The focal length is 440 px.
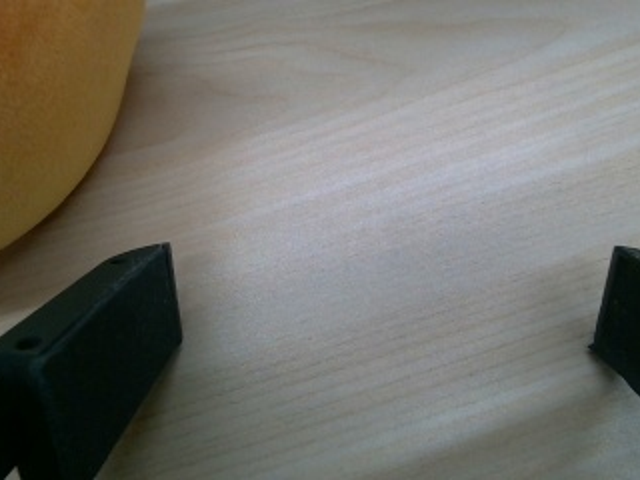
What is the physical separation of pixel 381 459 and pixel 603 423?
4.6cm

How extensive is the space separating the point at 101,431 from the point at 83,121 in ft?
0.224

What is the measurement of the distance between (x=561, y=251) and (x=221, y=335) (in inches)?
3.29

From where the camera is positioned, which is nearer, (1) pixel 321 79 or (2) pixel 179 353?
(2) pixel 179 353

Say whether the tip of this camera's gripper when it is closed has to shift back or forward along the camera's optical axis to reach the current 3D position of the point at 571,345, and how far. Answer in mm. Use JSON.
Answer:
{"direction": "back", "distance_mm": 20}

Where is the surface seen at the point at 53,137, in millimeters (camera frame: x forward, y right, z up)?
(93, -55, 21)

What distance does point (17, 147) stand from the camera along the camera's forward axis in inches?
3.36

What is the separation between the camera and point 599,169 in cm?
11.2

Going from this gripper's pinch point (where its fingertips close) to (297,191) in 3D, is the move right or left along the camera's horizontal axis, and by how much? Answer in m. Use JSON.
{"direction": "left", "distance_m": 0.023}

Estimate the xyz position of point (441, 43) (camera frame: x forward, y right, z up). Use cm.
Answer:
(13.7, 3.9, 6.3)

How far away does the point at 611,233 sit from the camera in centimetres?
10.3

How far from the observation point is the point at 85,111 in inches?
3.91

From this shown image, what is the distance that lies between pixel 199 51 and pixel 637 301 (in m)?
0.137

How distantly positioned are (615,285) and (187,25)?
0.146m

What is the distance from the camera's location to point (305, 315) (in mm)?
100

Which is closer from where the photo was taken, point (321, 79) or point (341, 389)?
point (341, 389)

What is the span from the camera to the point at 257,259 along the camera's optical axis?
4.24 inches

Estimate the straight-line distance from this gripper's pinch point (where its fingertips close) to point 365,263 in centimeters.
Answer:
1.0

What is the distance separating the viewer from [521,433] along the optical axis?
8.6cm

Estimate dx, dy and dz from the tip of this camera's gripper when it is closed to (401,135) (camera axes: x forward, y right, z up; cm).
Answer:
(0.9, 0.6, 3.7)

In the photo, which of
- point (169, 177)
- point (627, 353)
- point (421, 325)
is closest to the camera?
point (627, 353)

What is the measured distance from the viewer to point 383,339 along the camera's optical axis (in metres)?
0.097

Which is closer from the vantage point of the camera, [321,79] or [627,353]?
[627,353]

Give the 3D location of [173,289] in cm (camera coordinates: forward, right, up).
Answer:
(8.6, -2.8, -1.0)

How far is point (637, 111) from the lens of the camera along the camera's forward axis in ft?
0.392

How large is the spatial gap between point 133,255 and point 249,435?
43mm

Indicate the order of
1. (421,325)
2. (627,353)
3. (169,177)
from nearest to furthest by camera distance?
1. (627,353)
2. (421,325)
3. (169,177)
